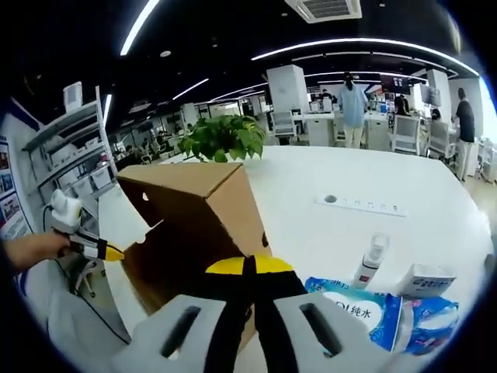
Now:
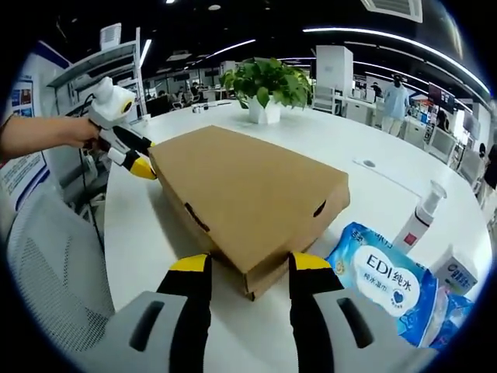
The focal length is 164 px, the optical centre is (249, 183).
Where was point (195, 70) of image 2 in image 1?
[157, 118]
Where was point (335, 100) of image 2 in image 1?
[294, 122]
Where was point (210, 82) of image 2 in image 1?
[173, 128]
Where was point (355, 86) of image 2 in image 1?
[311, 99]
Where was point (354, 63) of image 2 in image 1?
[305, 77]
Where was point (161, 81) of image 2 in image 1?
[126, 134]
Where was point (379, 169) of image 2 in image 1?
[340, 202]
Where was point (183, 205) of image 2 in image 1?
hidden
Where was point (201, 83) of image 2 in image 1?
[165, 131]
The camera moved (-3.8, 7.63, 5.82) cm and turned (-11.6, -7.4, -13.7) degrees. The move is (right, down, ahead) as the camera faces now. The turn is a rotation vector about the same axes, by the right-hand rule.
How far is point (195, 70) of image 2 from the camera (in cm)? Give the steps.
Match in image 1: (157, 118)
Lens distortion: too large to triangulate
Estimated depth ≈ 513.1 cm
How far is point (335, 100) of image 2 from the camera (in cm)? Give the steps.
Match in image 1: (294, 122)
Lens distortion: too large to triangulate
Estimated depth ≈ 262.3 cm
